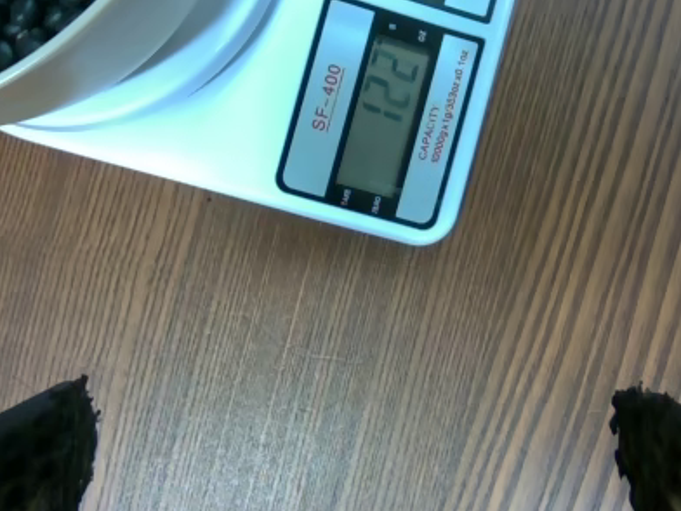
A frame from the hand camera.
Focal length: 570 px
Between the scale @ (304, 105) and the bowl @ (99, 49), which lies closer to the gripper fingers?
bowl
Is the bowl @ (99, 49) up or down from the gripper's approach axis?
up
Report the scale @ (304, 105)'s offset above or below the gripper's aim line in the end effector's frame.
2.4 cm up
